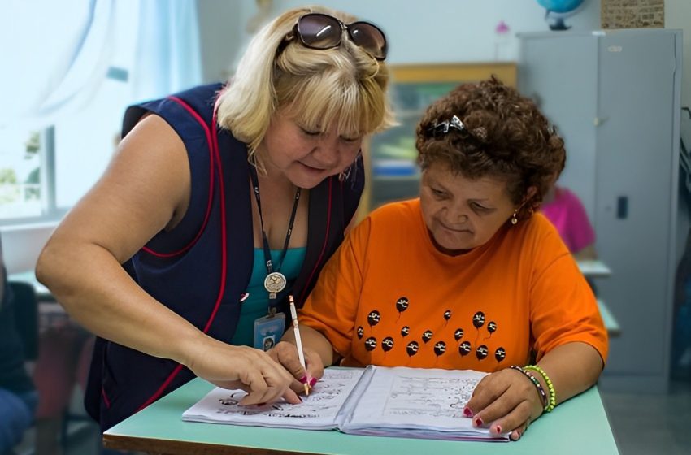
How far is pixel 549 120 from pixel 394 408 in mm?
655

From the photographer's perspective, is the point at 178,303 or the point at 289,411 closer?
the point at 289,411

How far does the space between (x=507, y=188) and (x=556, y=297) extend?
0.21 meters

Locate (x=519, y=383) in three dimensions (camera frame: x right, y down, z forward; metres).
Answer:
(0.25, 0.23, 1.10)

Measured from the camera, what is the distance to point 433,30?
189 cm

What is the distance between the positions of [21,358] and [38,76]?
0.83 metres

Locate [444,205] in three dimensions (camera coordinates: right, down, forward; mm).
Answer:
(182, -40, 1401)

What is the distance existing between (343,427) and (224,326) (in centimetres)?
42

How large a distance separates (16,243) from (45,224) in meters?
0.18

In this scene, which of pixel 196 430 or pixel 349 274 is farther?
pixel 349 274

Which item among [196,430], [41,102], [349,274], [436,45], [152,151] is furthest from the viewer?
[41,102]

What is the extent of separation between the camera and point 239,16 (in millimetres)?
2240

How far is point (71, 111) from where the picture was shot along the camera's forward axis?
2490 mm

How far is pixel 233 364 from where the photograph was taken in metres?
1.09

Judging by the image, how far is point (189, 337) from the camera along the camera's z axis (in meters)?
1.10

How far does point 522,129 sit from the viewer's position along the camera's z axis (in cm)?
134

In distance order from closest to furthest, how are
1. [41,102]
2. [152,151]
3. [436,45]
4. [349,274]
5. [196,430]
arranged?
[196,430] → [152,151] → [349,274] → [436,45] → [41,102]

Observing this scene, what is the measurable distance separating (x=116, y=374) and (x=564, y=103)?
1067 mm

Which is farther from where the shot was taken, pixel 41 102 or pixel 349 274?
pixel 41 102

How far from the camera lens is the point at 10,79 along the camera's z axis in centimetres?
216

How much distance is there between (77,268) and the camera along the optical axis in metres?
1.11

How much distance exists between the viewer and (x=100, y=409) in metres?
1.55

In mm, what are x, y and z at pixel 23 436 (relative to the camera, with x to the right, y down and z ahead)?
(-863, 560, 2031)
